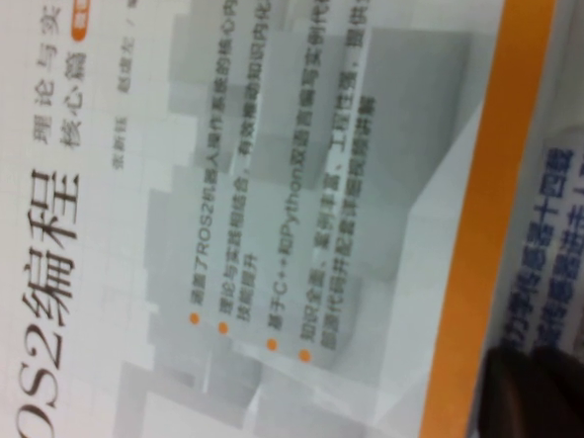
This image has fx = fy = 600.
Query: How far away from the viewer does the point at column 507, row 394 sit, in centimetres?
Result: It's roughly 9.9cm from the lens.
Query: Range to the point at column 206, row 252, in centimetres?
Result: Somewhere near 14.4cm.
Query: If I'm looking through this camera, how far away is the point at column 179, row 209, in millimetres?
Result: Roughly 147mm from the viewpoint.
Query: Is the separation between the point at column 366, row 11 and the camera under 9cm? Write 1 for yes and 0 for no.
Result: 0
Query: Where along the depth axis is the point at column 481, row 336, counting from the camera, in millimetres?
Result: About 105mm from the camera.
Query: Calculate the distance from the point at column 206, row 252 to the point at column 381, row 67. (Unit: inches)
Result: Straight line: 2.3in.
